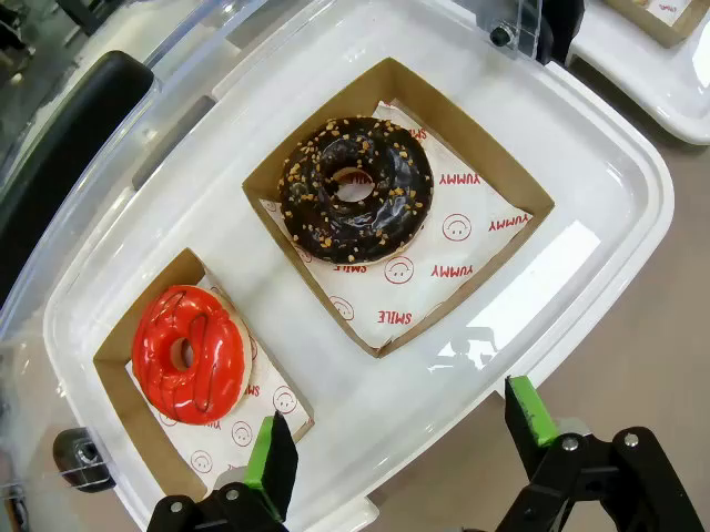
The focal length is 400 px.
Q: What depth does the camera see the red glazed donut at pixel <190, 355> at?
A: 25.2 centimeters.
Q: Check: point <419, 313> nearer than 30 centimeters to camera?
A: Yep.
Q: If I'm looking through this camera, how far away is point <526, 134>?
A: 22.8 centimeters.
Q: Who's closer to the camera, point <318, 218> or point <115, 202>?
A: Point <318, 218>.
